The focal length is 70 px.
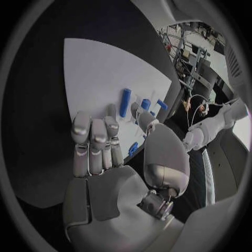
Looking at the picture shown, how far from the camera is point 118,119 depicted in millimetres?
174

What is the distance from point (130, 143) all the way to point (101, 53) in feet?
0.98

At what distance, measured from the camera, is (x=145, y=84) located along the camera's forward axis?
6.47 inches

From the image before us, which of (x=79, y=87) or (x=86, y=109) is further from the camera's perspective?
(x=86, y=109)

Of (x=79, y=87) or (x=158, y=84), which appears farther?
(x=158, y=84)

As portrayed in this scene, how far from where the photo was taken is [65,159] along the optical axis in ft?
0.43

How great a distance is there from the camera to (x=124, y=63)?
10.3cm

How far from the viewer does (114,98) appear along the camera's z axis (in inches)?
5.16

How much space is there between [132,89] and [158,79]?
0.371 ft

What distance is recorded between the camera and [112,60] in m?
0.09

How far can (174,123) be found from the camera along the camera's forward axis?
217.7cm

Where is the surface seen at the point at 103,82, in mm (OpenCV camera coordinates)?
(-33, -55, 101)

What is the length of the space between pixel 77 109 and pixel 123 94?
8.8 centimetres

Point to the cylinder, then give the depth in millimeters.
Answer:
(125, 103), 141 millimeters

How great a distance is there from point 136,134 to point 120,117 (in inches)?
6.08

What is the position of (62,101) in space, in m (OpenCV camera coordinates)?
(-0.090, -0.028, 0.078)

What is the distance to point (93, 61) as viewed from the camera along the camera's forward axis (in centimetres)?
7.4

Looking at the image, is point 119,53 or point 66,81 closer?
point 66,81
